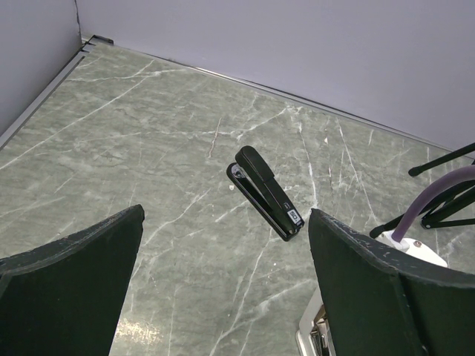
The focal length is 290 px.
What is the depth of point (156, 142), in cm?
47.7
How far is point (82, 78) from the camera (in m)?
0.517
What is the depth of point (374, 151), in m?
0.620
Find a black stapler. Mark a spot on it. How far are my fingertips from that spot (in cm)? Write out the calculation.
Where the fingertips would meet: at (224, 214), depth ≈ 14.9 cm
Black stapler: at (261, 189), depth ≈ 43.1 cm
Ahead = object depth - fingertip depth = 43.1 - 14.9 = 28.2 cm
Right of the fingertips ≈ 4.3 cm
Down from the fingertips ≈ -0.3 cm
Distance = sqrt(ahead^2 + right^2 + down^2) = sqrt(28.2^2 + 4.3^2 + (-0.3)^2) = 28.5 cm
